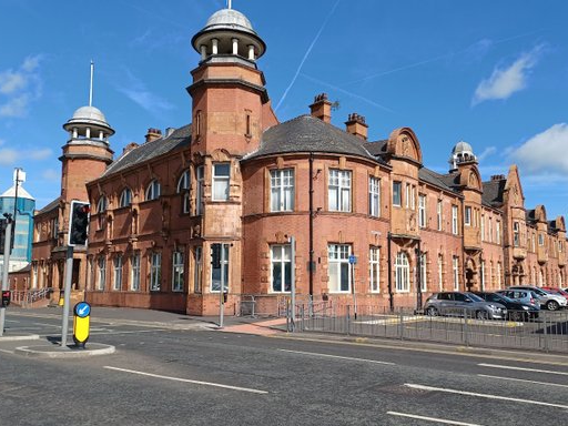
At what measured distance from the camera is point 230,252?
94.2 ft

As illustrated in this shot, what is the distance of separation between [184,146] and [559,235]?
58818 millimetres

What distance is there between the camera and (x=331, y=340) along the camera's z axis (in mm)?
17978

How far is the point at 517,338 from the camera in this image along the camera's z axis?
1652 centimetres

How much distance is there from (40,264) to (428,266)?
37974mm

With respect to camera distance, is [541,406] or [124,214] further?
[124,214]

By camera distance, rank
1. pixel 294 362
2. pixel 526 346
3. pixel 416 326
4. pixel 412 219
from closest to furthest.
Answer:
pixel 294 362 → pixel 526 346 → pixel 416 326 → pixel 412 219

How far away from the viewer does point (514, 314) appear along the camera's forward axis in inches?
787

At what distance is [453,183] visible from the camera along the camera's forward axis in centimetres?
4545

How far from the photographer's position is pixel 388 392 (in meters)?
8.70

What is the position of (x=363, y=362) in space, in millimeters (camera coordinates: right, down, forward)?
(1847, 3473, 12149)

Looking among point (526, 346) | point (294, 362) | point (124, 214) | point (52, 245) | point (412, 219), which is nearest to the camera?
point (294, 362)

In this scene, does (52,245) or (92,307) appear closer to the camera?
(92,307)

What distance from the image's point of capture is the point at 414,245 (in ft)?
112

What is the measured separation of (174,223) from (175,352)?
2023 cm

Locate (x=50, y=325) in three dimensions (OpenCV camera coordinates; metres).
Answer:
(-10.15, 4.90, 23.07)

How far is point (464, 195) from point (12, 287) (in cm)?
4924

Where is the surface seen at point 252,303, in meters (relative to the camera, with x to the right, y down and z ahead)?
(-1.67, 4.78, 27.76)

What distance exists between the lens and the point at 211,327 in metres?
22.3

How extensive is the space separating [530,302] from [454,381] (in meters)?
22.6

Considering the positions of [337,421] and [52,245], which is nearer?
[337,421]

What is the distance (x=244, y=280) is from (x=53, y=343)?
48.0ft

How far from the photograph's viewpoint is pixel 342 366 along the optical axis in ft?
37.5
